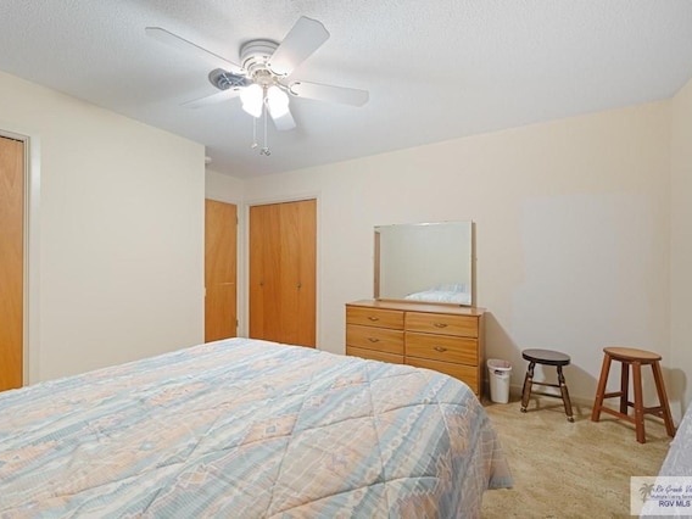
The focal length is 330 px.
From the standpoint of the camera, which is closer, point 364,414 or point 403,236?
point 364,414

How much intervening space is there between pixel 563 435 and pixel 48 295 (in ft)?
11.7

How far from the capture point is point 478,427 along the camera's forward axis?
1.31 m

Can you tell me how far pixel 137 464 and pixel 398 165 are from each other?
10.7ft

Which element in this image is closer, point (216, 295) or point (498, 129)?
point (498, 129)

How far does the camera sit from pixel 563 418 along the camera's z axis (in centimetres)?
248

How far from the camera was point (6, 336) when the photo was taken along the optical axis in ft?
6.58

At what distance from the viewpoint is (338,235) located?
12.7 feet

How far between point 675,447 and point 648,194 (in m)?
2.12

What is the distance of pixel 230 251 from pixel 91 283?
2.03 meters

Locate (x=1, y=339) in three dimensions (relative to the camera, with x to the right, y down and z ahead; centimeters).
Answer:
(-216, 50, 199)

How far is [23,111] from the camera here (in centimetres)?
203

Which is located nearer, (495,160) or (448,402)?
(448,402)

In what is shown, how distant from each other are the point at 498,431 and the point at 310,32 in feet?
8.50

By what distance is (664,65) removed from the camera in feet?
6.52

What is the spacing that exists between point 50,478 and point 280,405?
1.99ft

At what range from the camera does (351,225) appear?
3764 mm

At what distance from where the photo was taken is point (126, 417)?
1030mm

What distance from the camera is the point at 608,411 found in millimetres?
2362

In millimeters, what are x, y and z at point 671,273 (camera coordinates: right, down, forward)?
(2275, 99, 2439)

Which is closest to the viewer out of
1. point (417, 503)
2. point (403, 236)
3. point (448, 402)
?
point (417, 503)

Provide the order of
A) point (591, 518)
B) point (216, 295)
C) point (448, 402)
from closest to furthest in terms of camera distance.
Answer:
point (448, 402)
point (591, 518)
point (216, 295)

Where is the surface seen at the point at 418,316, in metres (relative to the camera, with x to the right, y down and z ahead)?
(0.62, 0.49, 2.92)
